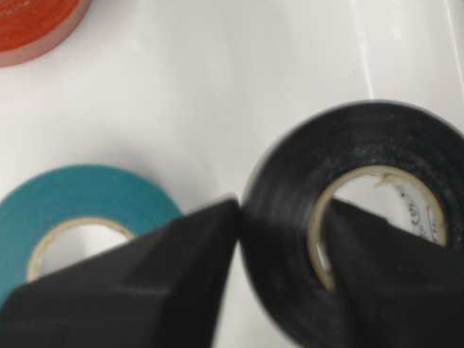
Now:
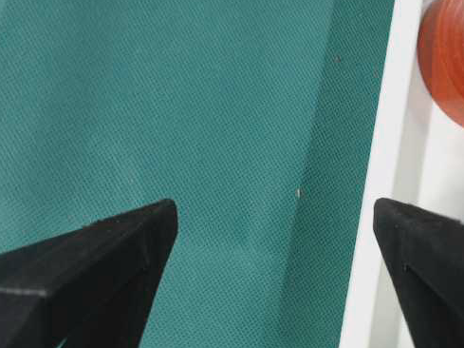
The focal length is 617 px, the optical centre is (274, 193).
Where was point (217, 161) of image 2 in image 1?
out of view
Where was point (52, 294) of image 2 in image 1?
on the gripper
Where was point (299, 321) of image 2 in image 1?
out of view
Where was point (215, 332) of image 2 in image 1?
out of view
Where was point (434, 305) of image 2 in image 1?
on the gripper
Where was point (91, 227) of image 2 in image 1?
on the gripper
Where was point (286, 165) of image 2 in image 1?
out of view
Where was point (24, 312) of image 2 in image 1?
on the gripper
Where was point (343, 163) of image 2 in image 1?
out of view
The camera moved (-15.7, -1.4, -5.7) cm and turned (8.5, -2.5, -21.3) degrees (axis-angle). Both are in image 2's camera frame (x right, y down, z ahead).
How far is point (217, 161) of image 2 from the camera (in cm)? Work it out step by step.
Match in image 1: out of view, so can't triangulate
Estimated depth ≈ 24.6 cm
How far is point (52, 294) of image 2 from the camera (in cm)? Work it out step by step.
Match in image 1: it moves with the camera, so can't triangulate
Estimated depth ≈ 9.0 cm
